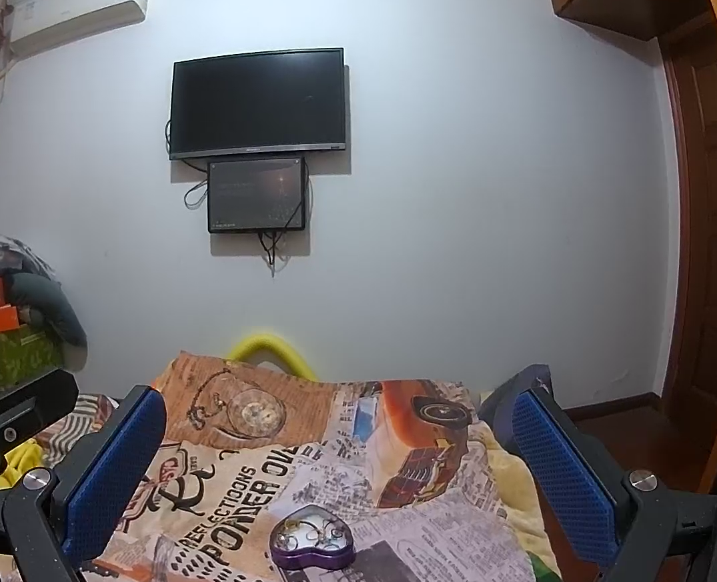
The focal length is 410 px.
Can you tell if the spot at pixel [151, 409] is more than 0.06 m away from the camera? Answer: Yes.
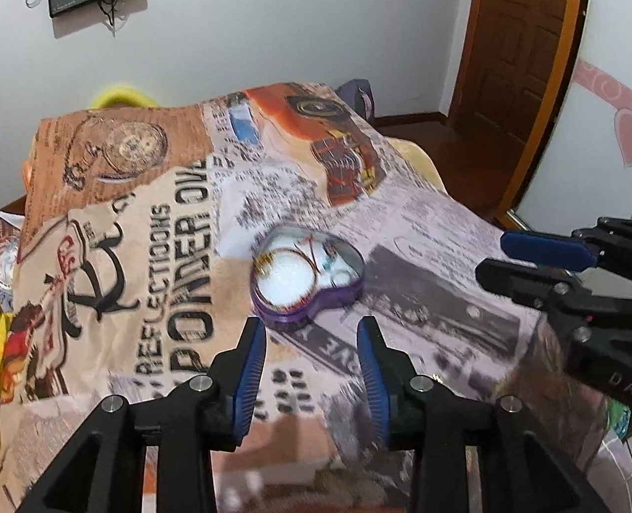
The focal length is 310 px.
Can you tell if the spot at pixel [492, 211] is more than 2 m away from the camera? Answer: No.
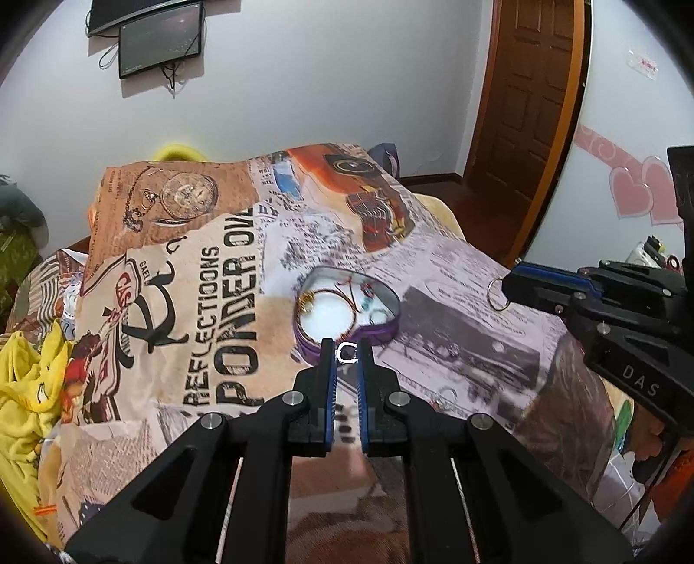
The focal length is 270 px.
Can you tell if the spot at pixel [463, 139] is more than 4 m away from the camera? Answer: No.
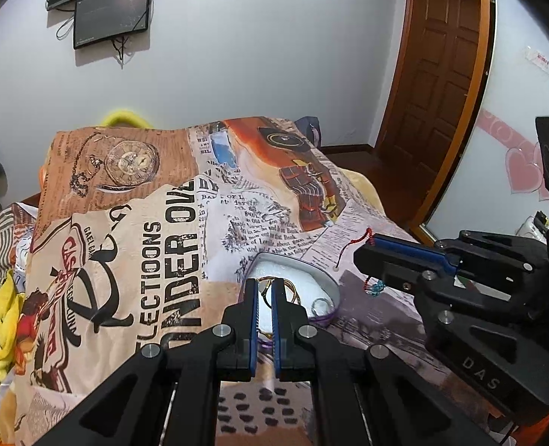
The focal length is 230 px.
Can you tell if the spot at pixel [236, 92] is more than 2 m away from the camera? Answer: No.
